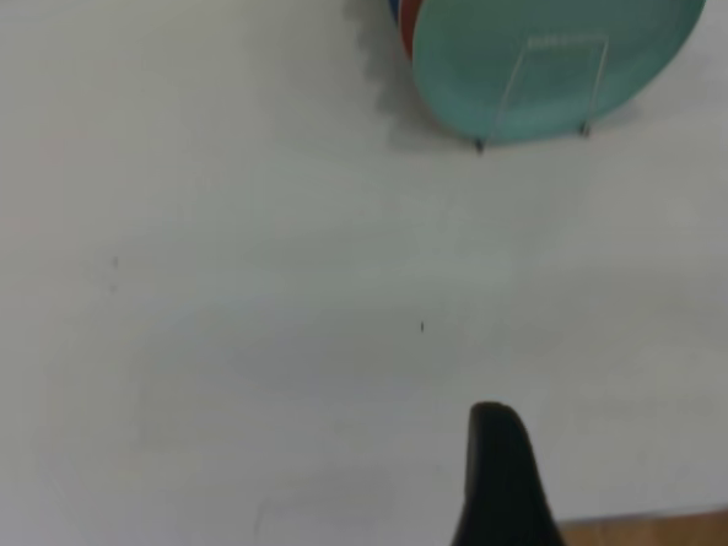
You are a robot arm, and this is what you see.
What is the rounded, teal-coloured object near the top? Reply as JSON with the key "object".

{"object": "plate"}

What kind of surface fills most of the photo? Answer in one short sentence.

It is a plain, pale white or grey flat surface.

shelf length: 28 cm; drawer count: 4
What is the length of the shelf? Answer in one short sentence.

The shelf is 28 cm long.

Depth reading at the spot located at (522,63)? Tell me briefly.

It's about 54.9cm away.

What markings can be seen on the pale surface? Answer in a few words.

A few small dark specks

